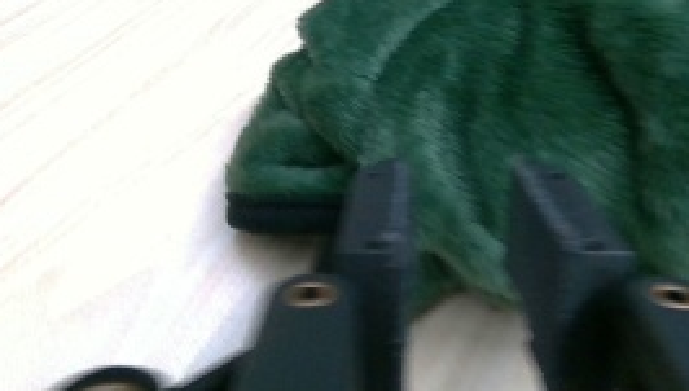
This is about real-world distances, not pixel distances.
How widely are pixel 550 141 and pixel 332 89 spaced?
0.184 feet

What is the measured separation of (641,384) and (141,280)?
137mm

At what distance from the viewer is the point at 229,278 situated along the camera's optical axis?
166 millimetres

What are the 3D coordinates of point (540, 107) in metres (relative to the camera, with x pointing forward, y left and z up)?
(0.127, -0.046, 0.021)

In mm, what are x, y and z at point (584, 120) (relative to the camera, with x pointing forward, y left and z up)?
(123, -55, 17)

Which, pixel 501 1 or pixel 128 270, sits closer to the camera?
pixel 501 1

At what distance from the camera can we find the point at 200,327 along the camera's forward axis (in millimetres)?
158

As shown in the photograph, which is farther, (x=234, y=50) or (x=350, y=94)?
(x=234, y=50)

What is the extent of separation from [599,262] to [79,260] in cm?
14.6

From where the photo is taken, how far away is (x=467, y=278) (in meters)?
0.128

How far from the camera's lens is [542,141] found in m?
0.124

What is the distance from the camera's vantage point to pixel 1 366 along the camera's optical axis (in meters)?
0.154

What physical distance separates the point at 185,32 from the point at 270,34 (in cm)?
3.2

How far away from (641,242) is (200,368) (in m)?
0.112

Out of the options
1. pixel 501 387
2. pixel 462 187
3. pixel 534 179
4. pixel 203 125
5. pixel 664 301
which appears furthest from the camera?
pixel 203 125

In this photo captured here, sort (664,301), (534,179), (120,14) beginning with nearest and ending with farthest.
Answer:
(664,301)
(534,179)
(120,14)

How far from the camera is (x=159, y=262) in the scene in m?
0.168

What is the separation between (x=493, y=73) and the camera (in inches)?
5.30

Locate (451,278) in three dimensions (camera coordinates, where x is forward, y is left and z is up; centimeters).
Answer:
(15.4, -3.0, -2.3)

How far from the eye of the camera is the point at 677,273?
104mm

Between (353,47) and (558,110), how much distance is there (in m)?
0.055

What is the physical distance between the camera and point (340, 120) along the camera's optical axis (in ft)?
0.473

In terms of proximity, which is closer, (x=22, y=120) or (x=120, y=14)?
(x=22, y=120)
